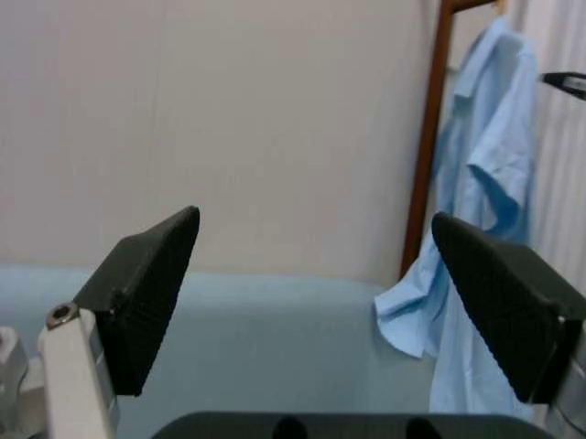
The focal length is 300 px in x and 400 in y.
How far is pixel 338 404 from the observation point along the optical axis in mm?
746

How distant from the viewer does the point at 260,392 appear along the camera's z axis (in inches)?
25.66

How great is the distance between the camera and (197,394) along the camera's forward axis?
22.99 inches

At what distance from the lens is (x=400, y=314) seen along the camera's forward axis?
80.2 centimetres

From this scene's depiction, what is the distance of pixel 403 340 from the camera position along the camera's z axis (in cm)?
79.9

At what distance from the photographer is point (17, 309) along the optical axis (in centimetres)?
45.4

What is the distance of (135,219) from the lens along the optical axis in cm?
54.0

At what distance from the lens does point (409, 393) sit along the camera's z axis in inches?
32.98

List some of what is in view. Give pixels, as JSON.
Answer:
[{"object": "shirt", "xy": [484, 182]}]
